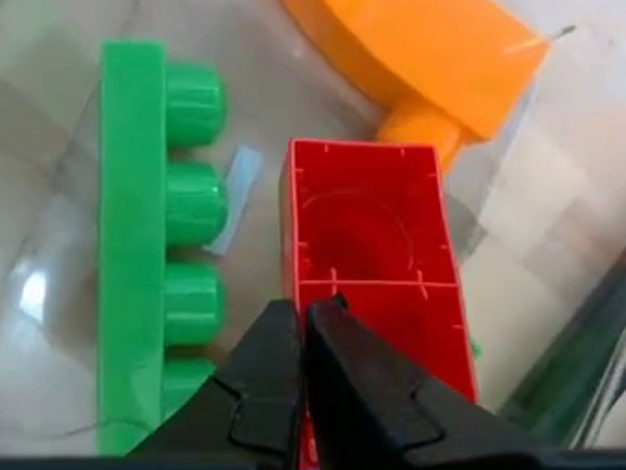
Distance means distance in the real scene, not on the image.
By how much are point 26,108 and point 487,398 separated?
201 mm

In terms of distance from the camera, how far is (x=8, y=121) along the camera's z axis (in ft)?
0.661

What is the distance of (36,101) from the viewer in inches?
8.01

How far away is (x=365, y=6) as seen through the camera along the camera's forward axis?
0.194 m

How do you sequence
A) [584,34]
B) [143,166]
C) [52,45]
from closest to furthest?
[143,166]
[52,45]
[584,34]

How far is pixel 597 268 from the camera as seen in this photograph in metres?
0.250

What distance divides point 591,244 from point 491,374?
0.213ft

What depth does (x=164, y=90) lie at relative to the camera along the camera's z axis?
0.589 ft

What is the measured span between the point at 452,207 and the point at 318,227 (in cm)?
11.5

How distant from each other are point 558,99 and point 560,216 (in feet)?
0.149

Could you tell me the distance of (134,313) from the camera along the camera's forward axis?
0.587 ft

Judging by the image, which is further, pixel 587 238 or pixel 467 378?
pixel 587 238

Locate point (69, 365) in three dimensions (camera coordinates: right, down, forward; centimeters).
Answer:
(-8.6, 4.6, 20.7)

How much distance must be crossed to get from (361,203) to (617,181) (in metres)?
0.160

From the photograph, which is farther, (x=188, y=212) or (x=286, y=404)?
(x=188, y=212)

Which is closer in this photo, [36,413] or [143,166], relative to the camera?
[143,166]

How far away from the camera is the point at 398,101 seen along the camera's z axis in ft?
0.681

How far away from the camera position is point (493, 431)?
64 millimetres

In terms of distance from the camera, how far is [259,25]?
0.220m

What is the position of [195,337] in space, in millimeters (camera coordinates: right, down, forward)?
(-37, 32, 189)

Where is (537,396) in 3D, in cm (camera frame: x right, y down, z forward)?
(8.4, 6.1, 23.8)

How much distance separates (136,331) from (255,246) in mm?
58

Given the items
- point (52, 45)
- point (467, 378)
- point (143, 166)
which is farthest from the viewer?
point (52, 45)
